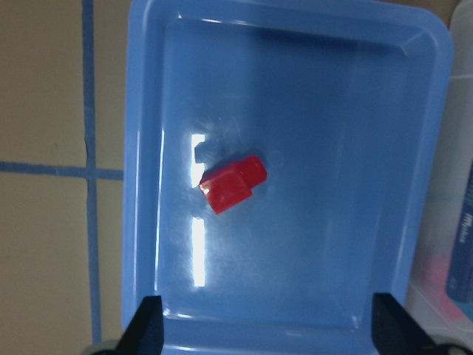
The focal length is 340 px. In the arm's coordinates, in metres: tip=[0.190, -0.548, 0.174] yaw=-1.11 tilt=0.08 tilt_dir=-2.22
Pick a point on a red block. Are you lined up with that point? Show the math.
Red block: at (225, 186)
Where the gripper would land: (246, 206)
Offset right in the image ≈ -0.019 m
Offset up in the image ≈ 0.027 m
Image right, in the arm's axes = (cos(yaw), sin(yaw)) = (cos(-1.11), sin(-1.11)) = (0.445, -0.896)
Image up, in the arm's axes = (-sin(yaw), cos(yaw)) = (0.896, 0.445)
Move = offset right × image right + offset up × image up = -0.019 × (0.445, -0.896) + 0.027 × (0.896, 0.445) = (0.016, 0.029) m
Target = tip + move = (0.190, -0.548) + (0.016, 0.029) = (0.206, -0.519) m
Length of the move = √(0.016² + 0.029²) = 0.033 m
Lined up (within 0.02 m)? 0.033 ≥ 0.02, so no
